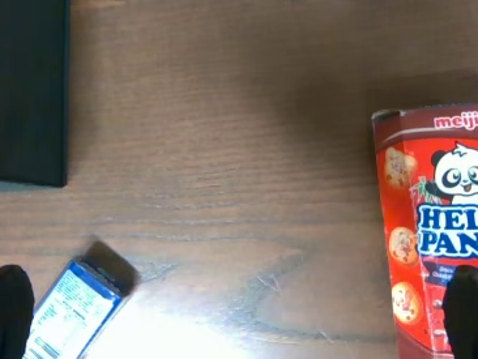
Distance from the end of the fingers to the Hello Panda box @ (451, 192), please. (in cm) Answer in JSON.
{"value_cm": 16.9}
